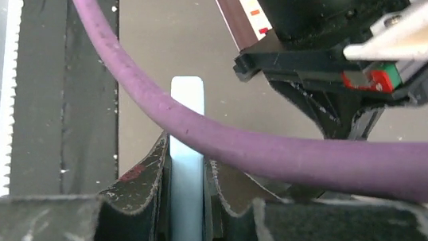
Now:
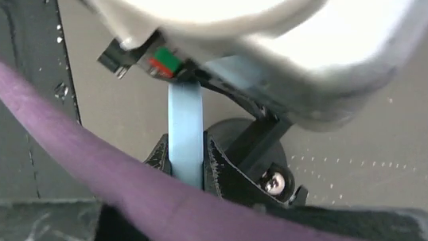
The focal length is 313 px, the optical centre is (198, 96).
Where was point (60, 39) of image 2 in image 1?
[114, 8]
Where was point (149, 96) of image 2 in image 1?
hidden
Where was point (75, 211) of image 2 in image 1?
on the gripper
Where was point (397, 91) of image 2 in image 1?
[407, 132]
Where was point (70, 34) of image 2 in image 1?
[125, 6]
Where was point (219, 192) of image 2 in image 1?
on the gripper
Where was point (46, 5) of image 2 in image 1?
out of view
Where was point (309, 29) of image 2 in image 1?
out of view
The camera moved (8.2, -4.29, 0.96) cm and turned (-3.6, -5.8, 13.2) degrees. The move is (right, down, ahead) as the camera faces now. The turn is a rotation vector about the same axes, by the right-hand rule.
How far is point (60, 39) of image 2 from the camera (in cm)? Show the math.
Same point in image 1: (114, 8)
Lens distortion: small
Corrected for the turn = (114, 8) rotated by (3.6, 5.8, -13.2) degrees = (126, 7)
Shift in x = 126 - 60 = 66 px
Pixels from centre = 126 - 198 = -72 px
Depth = (focal length * move right - pixels from centre * move ahead) / shift = (313 * 8.2 - (-72) * 0.96) / 66 = (2566.6 - (-69.12)) / 66 = 2635.72 / 66 = 39.9 cm
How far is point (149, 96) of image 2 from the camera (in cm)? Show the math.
Same point in image 1: hidden, so can't triangulate
Depth by eye: about 38.3 cm
